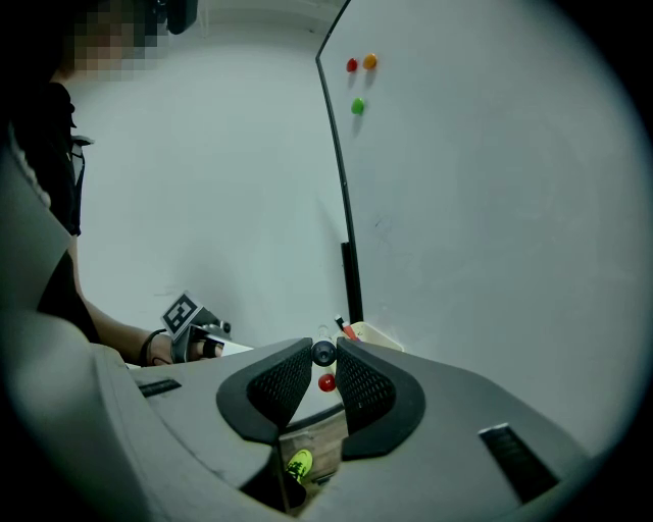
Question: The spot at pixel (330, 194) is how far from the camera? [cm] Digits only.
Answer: 75.4

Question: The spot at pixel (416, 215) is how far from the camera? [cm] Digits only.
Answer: 15.7

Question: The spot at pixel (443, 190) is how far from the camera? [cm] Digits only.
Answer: 12.1

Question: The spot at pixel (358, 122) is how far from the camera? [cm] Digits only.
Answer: 20.2

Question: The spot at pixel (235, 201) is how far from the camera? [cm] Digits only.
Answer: 58.2

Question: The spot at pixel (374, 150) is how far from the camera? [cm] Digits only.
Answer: 19.0

